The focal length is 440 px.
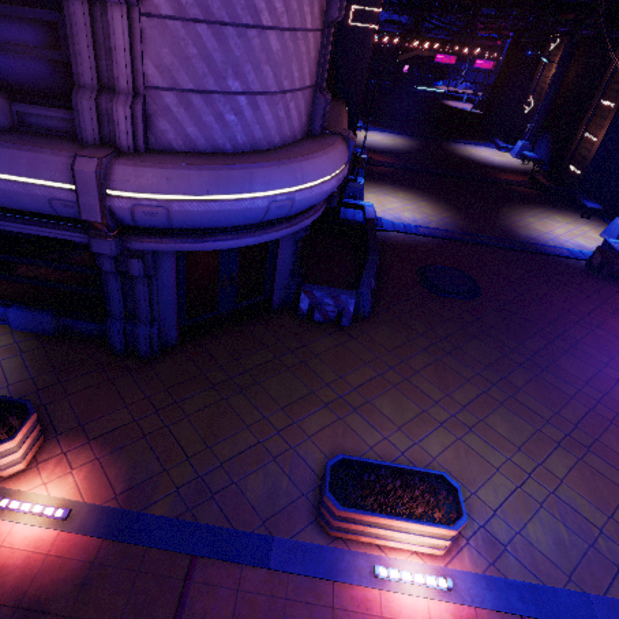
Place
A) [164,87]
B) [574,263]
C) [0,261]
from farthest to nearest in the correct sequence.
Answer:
[574,263] → [0,261] → [164,87]

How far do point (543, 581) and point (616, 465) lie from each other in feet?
11.8

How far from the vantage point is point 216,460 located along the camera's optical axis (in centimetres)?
804

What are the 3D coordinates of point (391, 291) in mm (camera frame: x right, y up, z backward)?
(2533, 593, -13876)

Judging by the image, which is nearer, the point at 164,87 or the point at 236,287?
the point at 164,87

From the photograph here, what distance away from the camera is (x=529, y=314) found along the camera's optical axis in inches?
549

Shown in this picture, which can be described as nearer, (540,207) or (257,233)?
(257,233)

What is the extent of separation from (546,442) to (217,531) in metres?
7.08

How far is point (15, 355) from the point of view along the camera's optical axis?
367 inches

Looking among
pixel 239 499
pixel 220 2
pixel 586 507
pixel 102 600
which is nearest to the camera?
pixel 102 600

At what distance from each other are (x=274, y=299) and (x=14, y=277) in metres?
6.23

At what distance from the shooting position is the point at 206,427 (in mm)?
8594

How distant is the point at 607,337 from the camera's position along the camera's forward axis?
13.5 m

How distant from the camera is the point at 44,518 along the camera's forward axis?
6.68 m

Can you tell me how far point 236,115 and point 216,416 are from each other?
5795 mm

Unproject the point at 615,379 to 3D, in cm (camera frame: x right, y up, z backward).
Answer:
(786, -180, -1187)

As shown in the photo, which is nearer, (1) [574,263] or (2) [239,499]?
(2) [239,499]

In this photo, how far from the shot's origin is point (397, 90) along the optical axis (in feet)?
168

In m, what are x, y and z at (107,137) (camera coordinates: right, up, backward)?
(-3.45, 2.93, -7.13)

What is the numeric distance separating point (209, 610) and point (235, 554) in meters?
0.81

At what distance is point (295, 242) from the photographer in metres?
11.2

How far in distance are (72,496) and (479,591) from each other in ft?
21.7

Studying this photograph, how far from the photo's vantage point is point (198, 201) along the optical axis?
23.7 ft
